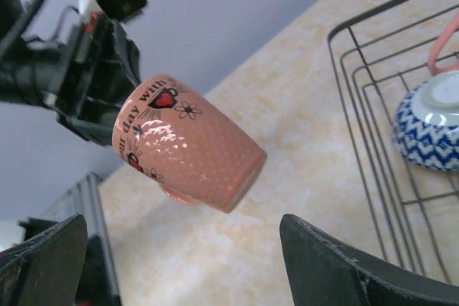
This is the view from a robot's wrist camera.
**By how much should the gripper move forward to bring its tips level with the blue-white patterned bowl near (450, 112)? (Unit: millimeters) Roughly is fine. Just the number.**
165

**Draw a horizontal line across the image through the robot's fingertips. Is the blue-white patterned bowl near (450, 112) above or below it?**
above

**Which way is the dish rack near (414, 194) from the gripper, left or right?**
right

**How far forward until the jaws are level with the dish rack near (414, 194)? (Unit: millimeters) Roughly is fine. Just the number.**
136

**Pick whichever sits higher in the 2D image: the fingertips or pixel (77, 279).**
the fingertips

